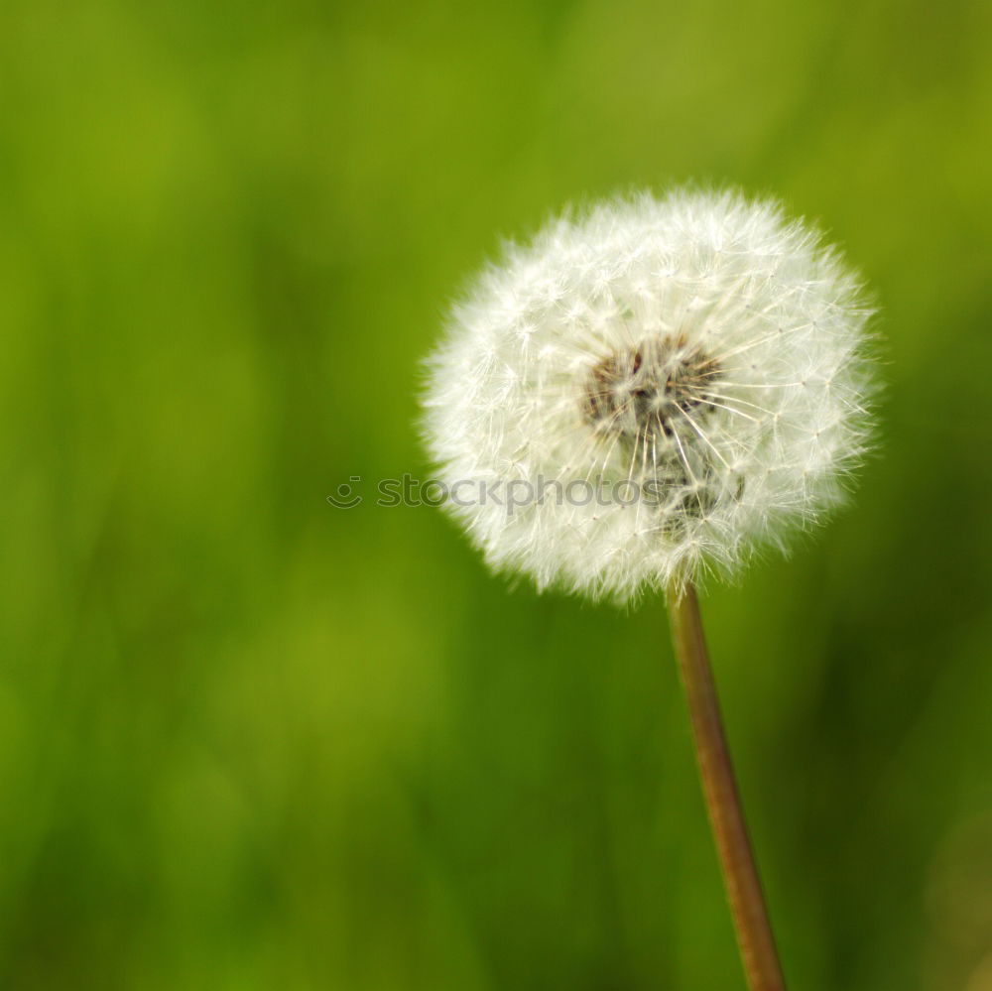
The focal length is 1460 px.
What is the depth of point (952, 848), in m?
0.180
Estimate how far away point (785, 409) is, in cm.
14.0
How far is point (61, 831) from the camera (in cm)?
18.5
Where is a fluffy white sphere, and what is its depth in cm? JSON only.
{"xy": [650, 393], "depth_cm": 14.1}
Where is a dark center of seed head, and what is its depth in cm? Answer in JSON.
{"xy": [649, 389], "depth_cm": 14.1}
